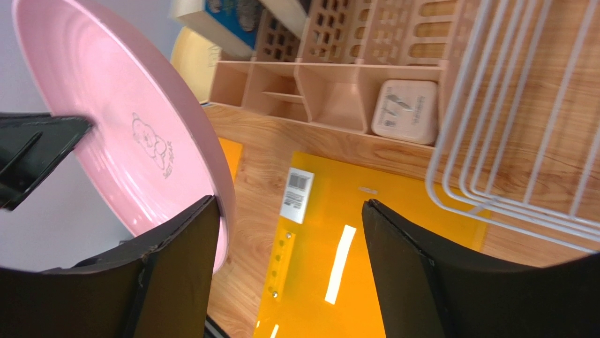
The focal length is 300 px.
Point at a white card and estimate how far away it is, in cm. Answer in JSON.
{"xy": [298, 184], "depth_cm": 41.8}
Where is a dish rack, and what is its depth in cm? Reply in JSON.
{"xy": [515, 153], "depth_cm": 28.3}
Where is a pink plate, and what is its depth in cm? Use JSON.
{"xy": [151, 155], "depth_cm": 21.4}
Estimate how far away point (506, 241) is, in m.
0.281
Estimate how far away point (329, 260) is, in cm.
39.3
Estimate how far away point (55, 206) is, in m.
0.654
